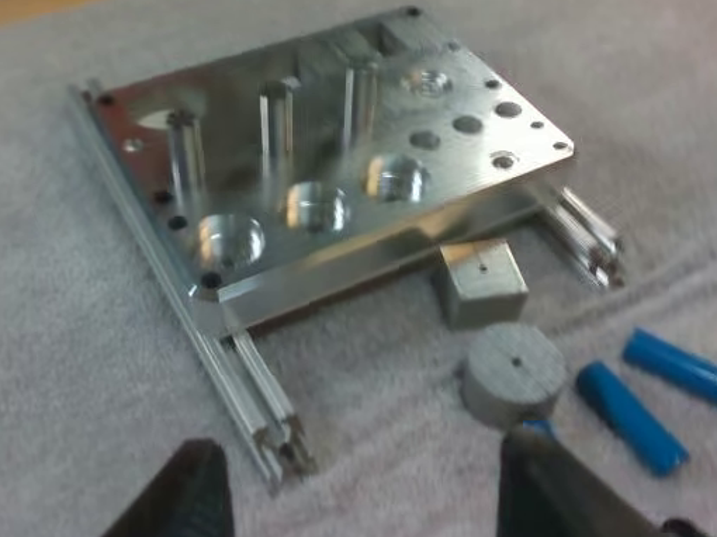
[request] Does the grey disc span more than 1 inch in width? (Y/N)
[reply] Y
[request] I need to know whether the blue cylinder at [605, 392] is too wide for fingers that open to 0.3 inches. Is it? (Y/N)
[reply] Y
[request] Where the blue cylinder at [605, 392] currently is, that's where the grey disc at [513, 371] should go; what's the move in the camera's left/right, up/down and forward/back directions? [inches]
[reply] right: 1.9 inches, down: 0.5 inches, forward: 0.3 inches
